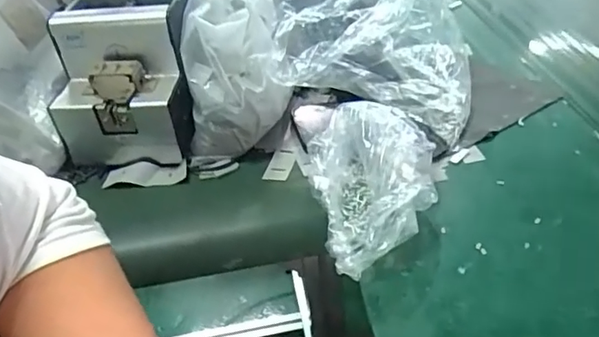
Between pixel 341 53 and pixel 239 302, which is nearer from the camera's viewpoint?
pixel 341 53

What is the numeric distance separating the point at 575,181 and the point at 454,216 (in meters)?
0.130

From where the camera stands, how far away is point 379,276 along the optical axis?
45.5cm

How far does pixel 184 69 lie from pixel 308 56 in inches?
5.13

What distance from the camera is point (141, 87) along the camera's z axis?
553mm

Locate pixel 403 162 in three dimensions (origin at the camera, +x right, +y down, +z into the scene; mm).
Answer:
(93, -5, 487)

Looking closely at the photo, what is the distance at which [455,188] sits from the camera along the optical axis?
52.5cm

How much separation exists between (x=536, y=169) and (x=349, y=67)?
22.1 cm

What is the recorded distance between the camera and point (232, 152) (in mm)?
565

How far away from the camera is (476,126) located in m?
0.587

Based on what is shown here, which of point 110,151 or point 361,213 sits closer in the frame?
point 361,213

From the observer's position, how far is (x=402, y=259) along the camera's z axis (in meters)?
0.463

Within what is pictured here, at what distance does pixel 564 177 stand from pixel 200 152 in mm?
363

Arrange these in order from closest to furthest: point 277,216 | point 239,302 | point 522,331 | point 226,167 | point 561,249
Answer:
point 522,331
point 561,249
point 277,216
point 226,167
point 239,302

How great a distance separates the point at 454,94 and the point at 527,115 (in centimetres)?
8.1

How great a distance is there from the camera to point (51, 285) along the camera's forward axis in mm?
339

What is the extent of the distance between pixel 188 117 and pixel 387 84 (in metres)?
0.225

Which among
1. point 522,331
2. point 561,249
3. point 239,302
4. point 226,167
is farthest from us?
point 239,302

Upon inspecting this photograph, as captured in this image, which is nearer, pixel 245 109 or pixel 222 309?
pixel 245 109

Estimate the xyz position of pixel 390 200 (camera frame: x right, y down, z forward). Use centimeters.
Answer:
(7.6, 2.7, 45.0)

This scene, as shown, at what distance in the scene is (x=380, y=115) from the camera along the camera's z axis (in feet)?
1.675

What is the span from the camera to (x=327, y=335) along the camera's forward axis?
626mm

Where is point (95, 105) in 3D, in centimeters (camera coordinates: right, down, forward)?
(-20.5, -6.3, 54.6)
